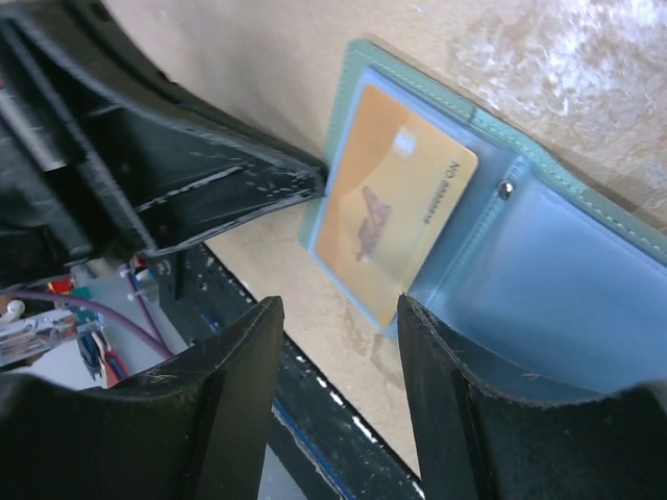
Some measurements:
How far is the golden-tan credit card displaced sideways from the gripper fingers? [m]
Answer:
Right 0.024 m.
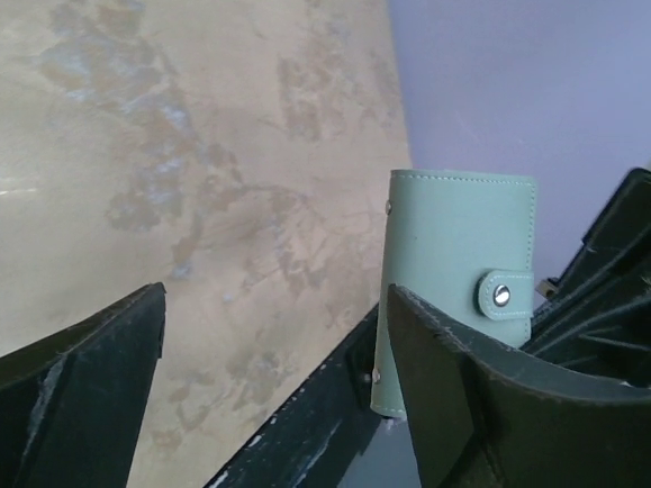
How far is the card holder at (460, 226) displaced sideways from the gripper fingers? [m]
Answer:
Right 0.076 m.
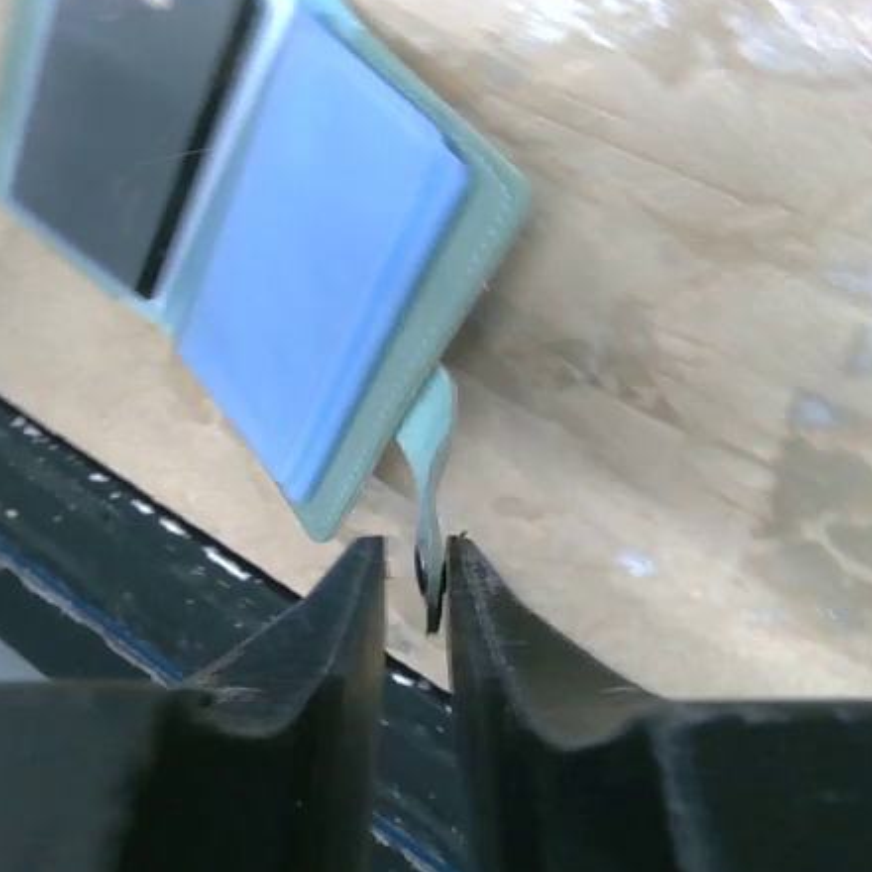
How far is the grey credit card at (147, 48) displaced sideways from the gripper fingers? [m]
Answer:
Left 0.066 m.
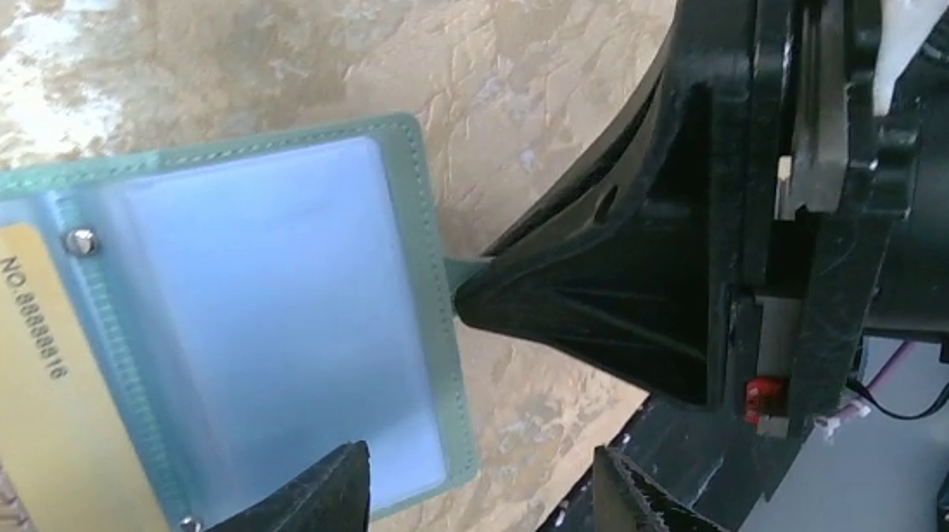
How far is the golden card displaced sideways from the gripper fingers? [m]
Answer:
Left 0.087 m.
